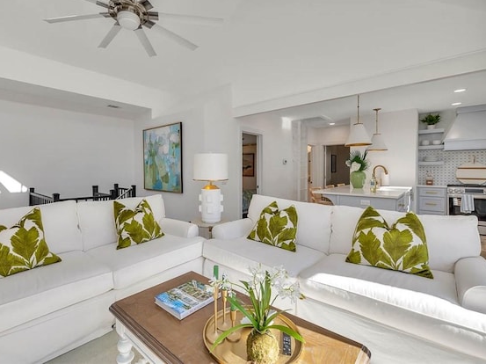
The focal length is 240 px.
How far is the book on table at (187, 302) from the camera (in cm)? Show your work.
Edge pixels: (160, 308), (210, 286)
True size ≈ 31.5 cm
Apparent size = √((210 − 160)² + (308 − 286)²) = 55 px
Distance = focal length × true size / apparent size = 240 × 31.5 / 55 = 137.5 cm
